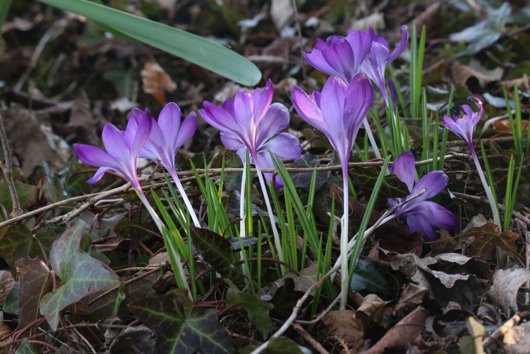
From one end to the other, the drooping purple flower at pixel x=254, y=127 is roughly 5.1 cm.
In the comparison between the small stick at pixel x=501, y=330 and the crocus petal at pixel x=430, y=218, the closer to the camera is the small stick.
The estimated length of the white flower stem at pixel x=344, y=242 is 6.1 cm.
